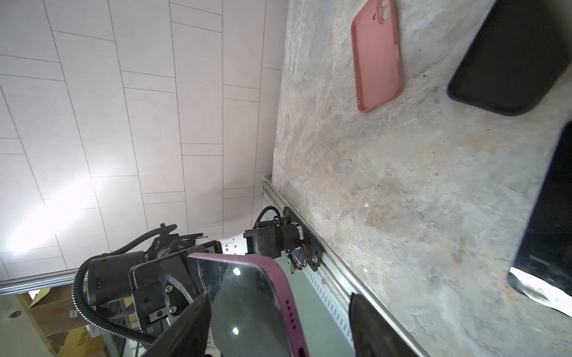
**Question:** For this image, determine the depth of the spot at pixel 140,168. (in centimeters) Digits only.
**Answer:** 62.5

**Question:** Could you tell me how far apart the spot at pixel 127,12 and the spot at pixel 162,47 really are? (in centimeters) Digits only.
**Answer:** 8.8

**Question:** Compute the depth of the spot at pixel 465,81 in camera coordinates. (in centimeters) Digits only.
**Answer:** 21.2

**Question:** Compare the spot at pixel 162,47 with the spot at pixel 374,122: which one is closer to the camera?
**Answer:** spot at pixel 374,122

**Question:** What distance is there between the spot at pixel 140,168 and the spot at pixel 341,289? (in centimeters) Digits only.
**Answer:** 65.1

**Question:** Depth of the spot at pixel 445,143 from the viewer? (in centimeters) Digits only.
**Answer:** 23.5

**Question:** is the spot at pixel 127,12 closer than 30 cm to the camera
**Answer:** no

